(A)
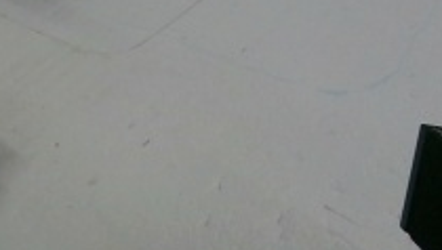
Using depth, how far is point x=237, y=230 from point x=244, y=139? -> 1.9 in
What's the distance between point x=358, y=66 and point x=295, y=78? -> 1.4 in
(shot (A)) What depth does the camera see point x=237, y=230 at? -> 7.2 in
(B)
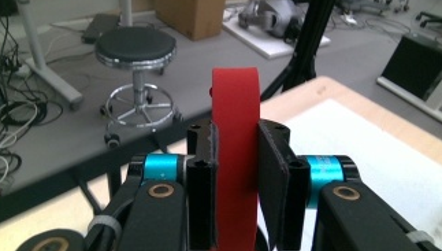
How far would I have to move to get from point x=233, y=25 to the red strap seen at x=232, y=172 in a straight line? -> 103.1 in
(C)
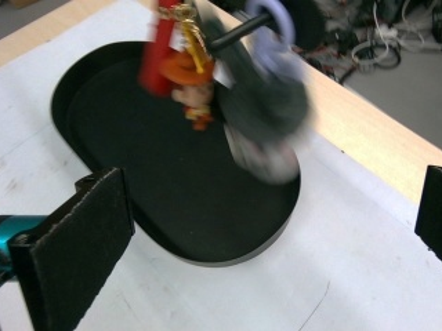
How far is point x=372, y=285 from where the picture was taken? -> 9.4 in
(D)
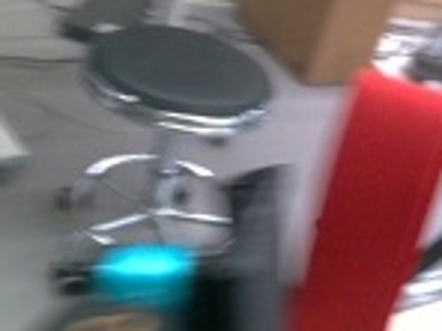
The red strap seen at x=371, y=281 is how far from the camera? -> 3.7 in
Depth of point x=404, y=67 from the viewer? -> 98.9 in
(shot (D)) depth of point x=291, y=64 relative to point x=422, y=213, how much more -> 89.1 in
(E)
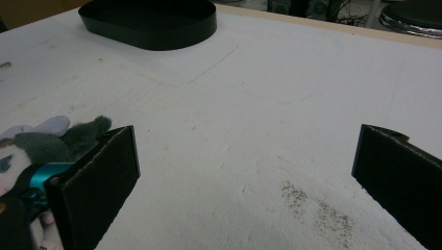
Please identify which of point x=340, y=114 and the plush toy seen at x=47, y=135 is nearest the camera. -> The plush toy seen at x=47, y=135
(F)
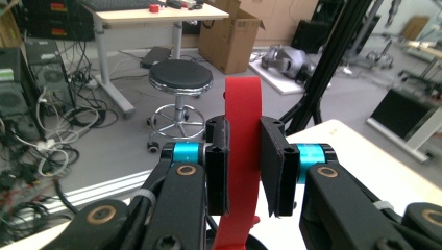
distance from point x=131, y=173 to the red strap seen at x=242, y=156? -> 46.8 in
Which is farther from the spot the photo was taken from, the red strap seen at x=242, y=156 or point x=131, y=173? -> Point x=131, y=173
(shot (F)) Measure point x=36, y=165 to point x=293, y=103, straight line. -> 74.3 in
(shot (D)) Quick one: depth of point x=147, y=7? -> 95.0 in
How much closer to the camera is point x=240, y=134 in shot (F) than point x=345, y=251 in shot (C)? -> 6.4 in
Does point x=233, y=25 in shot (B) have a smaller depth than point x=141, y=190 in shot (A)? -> No
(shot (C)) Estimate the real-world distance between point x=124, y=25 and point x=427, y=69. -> 47.0 in
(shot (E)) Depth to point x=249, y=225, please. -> 5.9 in
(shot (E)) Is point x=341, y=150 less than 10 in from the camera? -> Yes
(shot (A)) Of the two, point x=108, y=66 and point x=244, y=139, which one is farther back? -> Point x=108, y=66
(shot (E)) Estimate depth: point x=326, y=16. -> 58.5 in
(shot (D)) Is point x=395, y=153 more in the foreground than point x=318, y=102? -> Yes
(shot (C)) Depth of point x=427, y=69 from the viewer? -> 44.3 in
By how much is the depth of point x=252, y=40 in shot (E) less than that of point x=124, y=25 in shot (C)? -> 3.1 in
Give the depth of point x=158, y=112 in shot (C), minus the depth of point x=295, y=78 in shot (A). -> 3.7 in
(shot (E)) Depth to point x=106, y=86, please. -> 11.3 in
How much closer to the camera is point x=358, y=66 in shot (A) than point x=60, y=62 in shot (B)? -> 61.1 in
